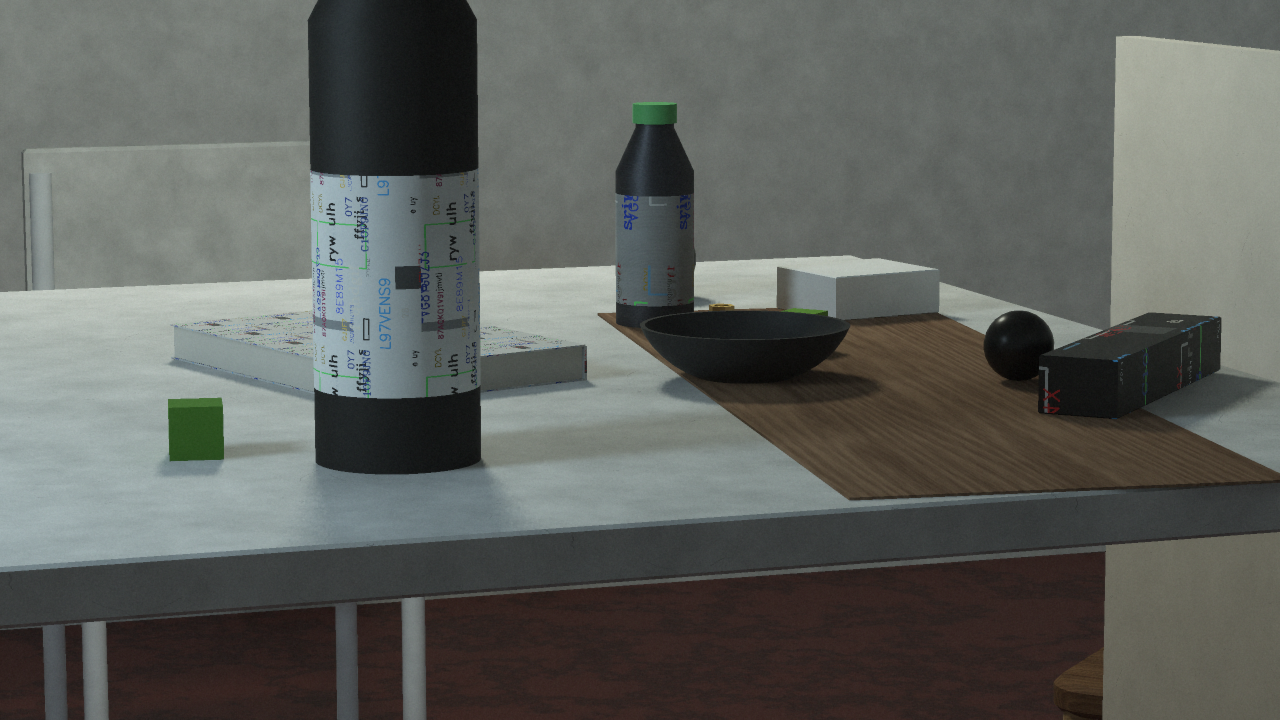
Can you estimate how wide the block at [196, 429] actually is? 0.03 m
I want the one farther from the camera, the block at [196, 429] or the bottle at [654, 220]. The bottle
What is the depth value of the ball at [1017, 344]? 1.94 m
